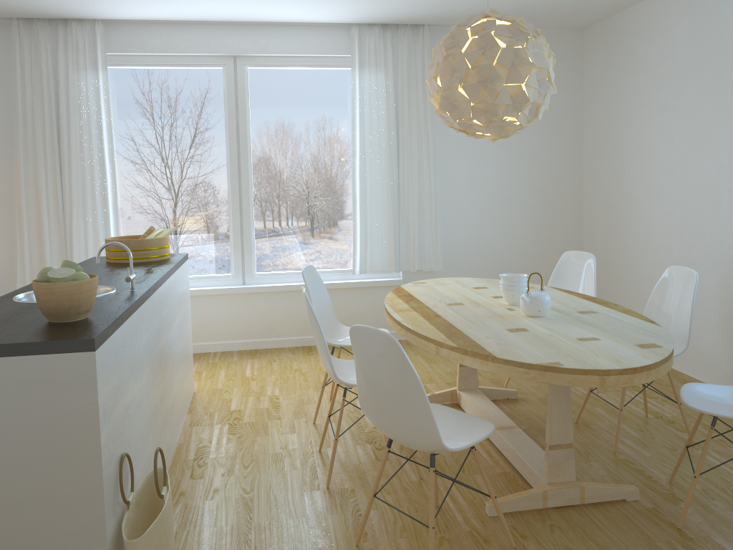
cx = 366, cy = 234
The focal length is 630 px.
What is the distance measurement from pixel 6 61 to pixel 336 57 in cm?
258

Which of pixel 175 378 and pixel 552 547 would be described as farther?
pixel 175 378

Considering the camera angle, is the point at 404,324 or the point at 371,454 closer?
the point at 404,324

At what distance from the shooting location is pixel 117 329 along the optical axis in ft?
7.13

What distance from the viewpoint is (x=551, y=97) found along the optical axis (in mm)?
5654

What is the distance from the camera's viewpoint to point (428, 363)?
15.9 ft

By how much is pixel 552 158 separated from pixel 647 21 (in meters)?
1.39

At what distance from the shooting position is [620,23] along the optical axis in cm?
508

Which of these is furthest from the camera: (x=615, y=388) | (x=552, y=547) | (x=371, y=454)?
(x=615, y=388)

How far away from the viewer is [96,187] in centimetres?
501

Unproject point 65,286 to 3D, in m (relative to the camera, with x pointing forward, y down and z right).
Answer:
(2.08, 0.17, -0.99)

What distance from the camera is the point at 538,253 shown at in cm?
575

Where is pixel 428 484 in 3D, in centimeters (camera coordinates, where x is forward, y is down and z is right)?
(292, 115, 29)

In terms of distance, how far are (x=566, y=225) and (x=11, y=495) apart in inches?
193

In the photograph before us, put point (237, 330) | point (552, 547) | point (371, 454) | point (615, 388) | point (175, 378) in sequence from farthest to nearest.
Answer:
point (237, 330)
point (615, 388)
point (175, 378)
point (371, 454)
point (552, 547)

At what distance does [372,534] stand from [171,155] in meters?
3.69

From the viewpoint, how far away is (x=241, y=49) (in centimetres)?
519

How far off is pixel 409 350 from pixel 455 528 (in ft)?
8.86

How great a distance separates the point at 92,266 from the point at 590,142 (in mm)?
4186

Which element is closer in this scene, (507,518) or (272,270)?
(507,518)

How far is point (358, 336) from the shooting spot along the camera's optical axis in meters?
2.23

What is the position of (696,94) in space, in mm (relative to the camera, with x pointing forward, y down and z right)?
(4230, -935, 2201)

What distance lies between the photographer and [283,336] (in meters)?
5.43
